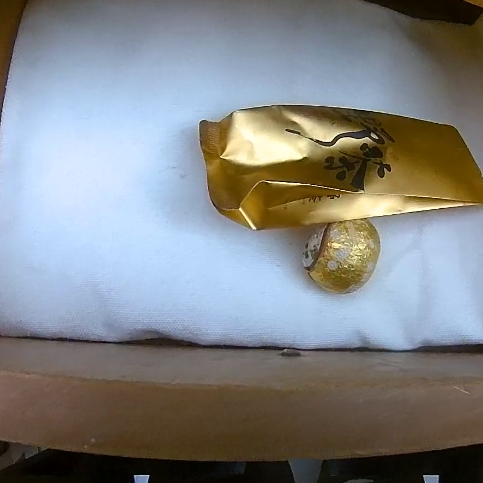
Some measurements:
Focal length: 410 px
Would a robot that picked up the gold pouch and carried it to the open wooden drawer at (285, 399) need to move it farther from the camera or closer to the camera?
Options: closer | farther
closer
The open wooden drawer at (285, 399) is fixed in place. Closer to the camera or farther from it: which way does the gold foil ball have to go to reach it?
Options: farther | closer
closer
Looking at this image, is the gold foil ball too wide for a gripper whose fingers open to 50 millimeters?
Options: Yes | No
No
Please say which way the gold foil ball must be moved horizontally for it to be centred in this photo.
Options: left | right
left
